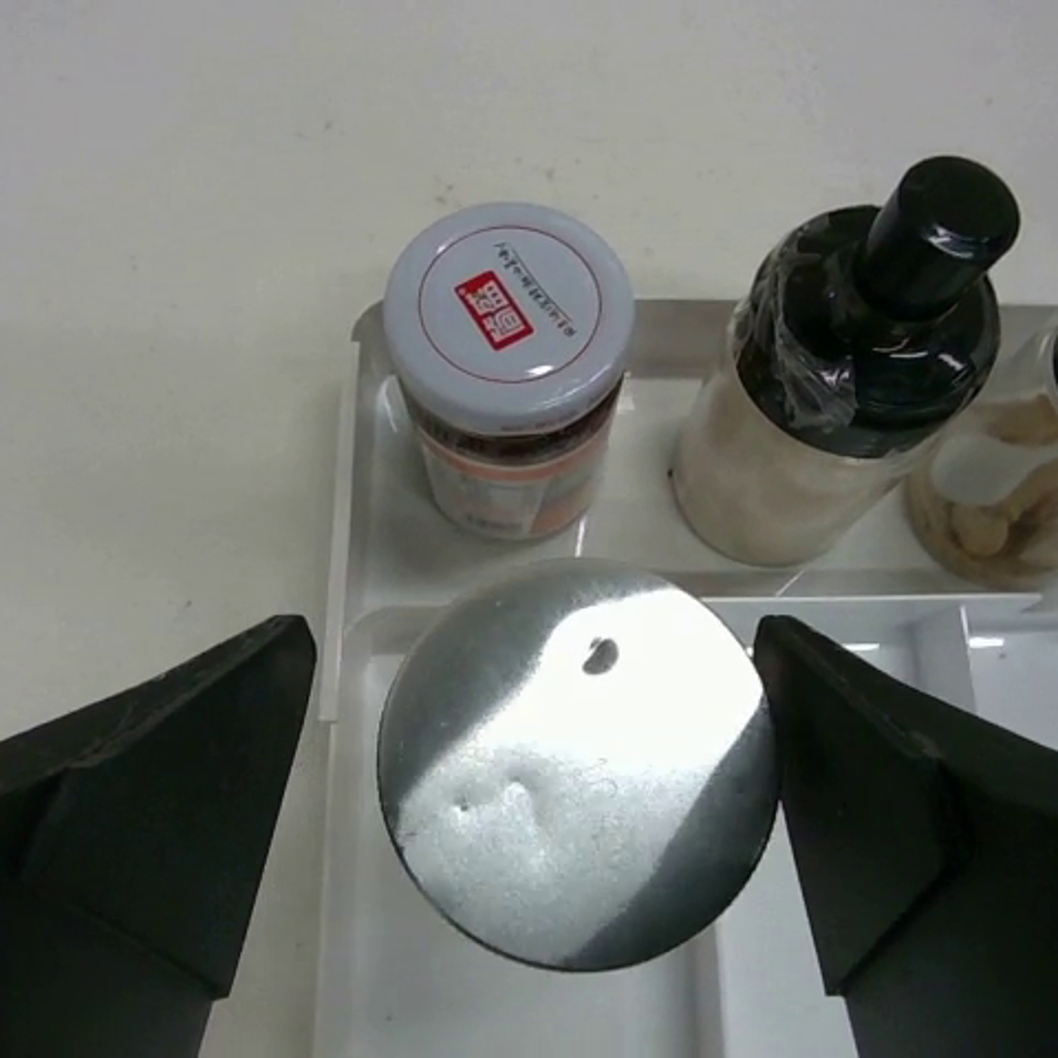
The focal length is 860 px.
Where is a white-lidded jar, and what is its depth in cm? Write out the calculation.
Pixel: (508, 307)
Endpoints: (388, 345), (617, 391)
Size in the image = √((617 − 388)² + (391 − 345)²) = 234 px
Real size ≈ 5.7 cm
Distance from the camera = focal length × real size ÷ size in the image = 860 × 5.7 ÷ 234 = 20.9 cm
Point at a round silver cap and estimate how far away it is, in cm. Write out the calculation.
Pixel: (580, 770)
Endpoints: (492, 587), (667, 950)
Size in the image = √((667 − 492)² + (950 − 587)²) = 403 px
Real size ≈ 5.6 cm
Distance from the camera = focal length × real size ÷ size in the image = 860 × 5.6 ÷ 403 = 12.0 cm
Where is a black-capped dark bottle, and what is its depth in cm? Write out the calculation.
Pixel: (865, 331)
Endpoints: (757, 275), (935, 433)
Size in the image = √((935 − 757)² + (433 − 275)²) = 238 px
Real size ≈ 5.6 cm
Distance from the camera = focal length × real size ÷ size in the image = 860 × 5.6 ÷ 238 = 20.2 cm
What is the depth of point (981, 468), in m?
0.26
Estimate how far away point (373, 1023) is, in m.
0.24
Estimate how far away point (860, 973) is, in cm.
10.0
